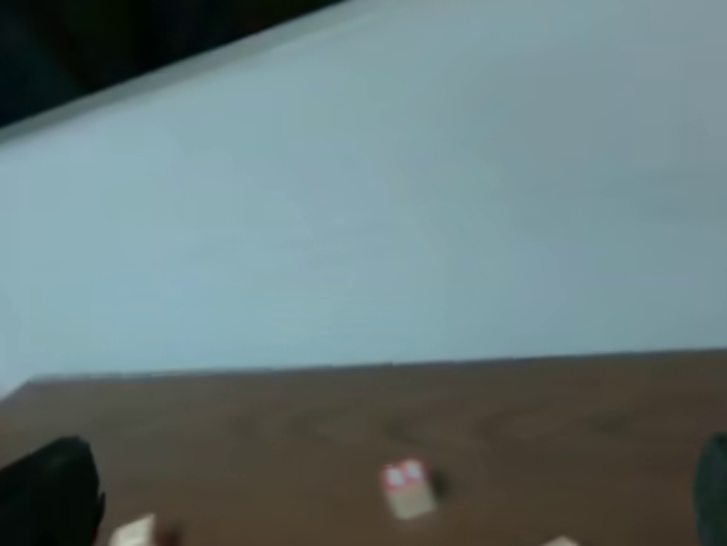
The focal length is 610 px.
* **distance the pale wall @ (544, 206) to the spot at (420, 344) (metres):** 0.22
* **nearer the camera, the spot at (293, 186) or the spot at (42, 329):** spot at (293, 186)
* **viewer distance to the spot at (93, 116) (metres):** 0.78
